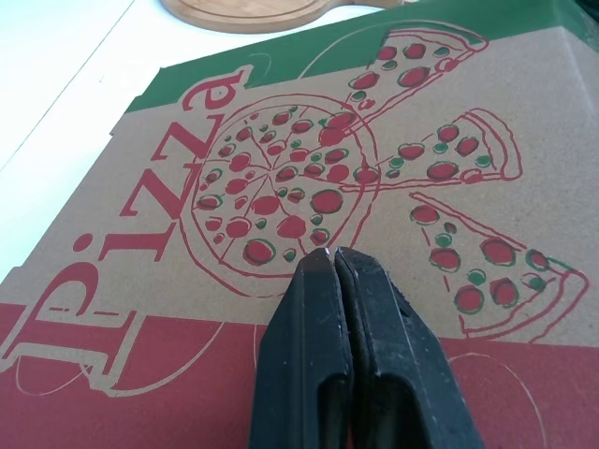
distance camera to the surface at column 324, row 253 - 9.4 cm
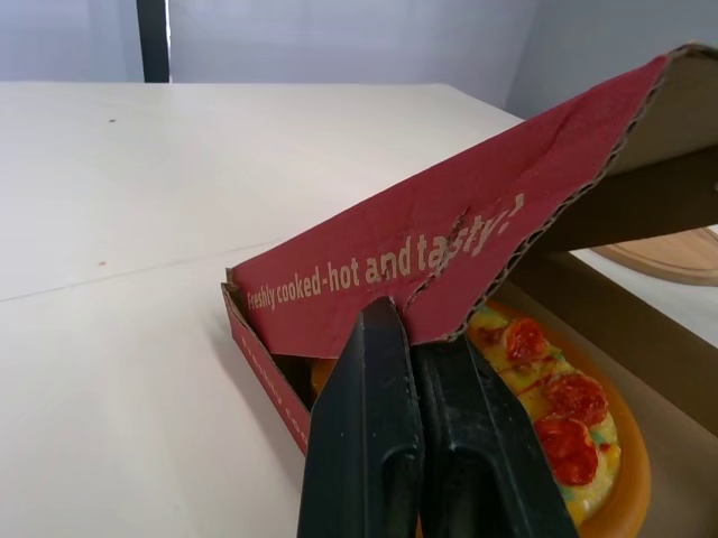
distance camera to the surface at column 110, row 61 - 62.1 cm
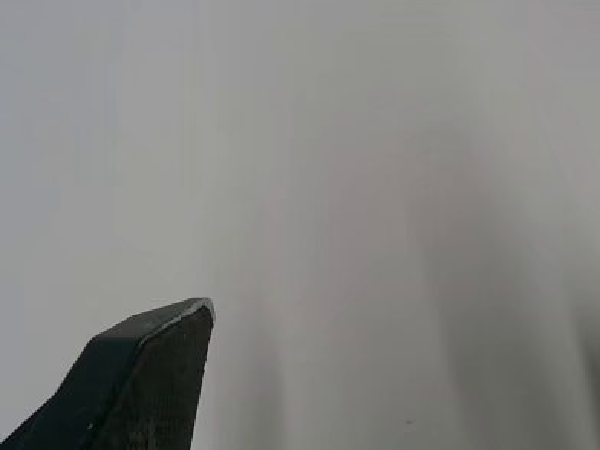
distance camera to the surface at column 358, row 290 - 14.8 cm
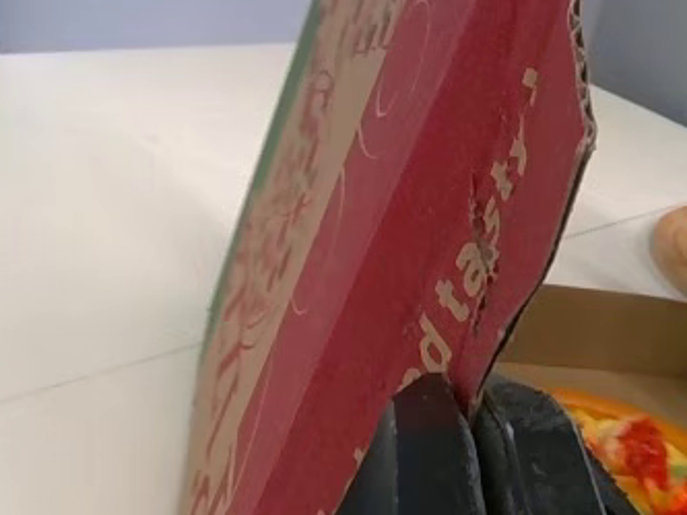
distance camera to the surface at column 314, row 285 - 15.5 cm
